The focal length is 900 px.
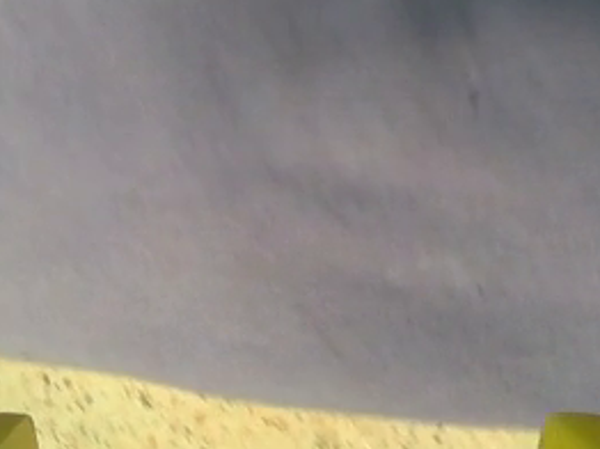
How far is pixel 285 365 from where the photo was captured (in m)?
0.177

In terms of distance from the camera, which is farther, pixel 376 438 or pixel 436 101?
pixel 376 438

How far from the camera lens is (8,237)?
0.725 feet

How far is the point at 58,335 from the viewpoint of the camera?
0.223 m

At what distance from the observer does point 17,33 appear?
0.199 metres

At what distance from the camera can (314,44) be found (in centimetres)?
15.2

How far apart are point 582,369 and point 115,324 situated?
108 millimetres

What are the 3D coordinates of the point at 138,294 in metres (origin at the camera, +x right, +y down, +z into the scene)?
(-0.036, 0.015, 0.200)

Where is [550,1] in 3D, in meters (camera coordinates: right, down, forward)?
(0.035, -0.032, 0.125)

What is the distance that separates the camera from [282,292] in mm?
174

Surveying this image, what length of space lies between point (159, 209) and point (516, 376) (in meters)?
0.080

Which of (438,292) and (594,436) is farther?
(438,292)

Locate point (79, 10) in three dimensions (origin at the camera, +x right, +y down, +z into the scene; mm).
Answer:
(-47, -45, 185)

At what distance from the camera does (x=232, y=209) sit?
17.7 cm

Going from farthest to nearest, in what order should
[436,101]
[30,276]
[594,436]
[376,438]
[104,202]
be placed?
[30,276] → [104,202] → [376,438] → [436,101] → [594,436]

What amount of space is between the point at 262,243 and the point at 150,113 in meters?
0.036

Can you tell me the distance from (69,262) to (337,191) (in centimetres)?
8.0

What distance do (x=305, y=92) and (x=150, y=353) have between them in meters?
0.078

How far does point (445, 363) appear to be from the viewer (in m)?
0.156

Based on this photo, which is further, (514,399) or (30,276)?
(30,276)

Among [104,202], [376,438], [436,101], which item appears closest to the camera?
[436,101]

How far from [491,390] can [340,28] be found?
6.5cm

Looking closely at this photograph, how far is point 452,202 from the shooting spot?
14.6 cm
